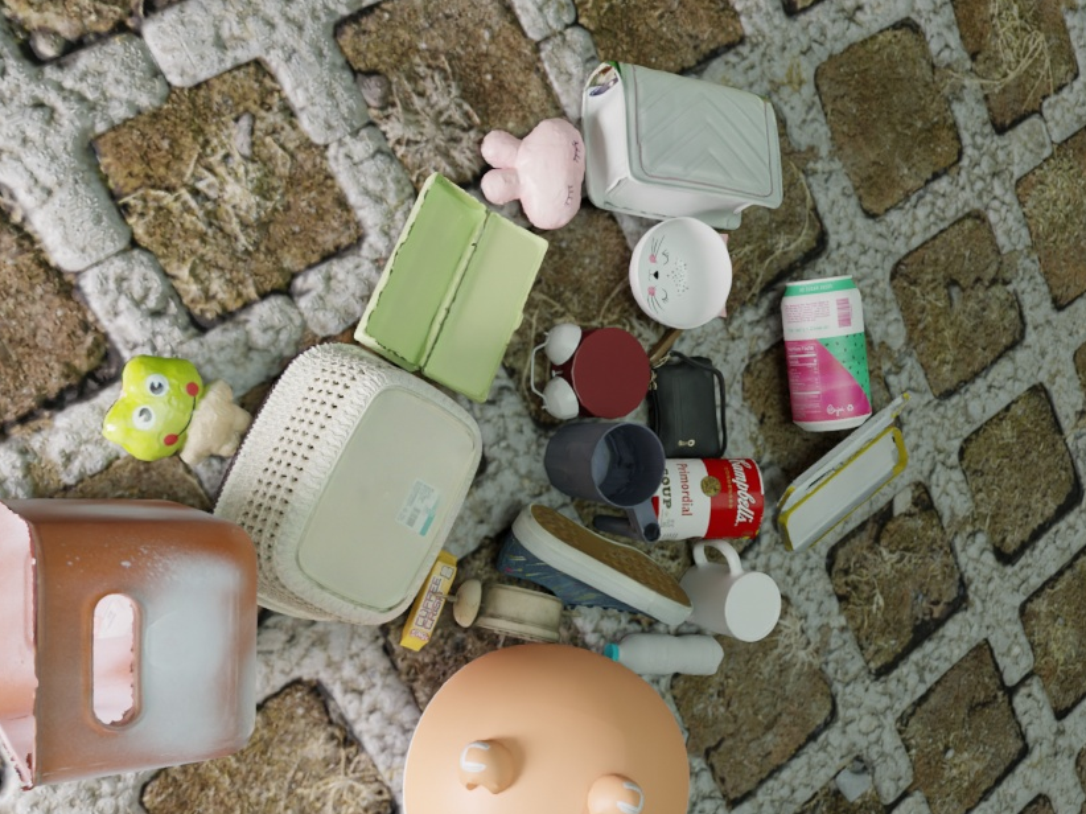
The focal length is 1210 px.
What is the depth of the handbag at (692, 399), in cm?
128.6
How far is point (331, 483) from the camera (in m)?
0.99
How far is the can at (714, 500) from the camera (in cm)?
126.2
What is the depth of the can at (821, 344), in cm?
135.6
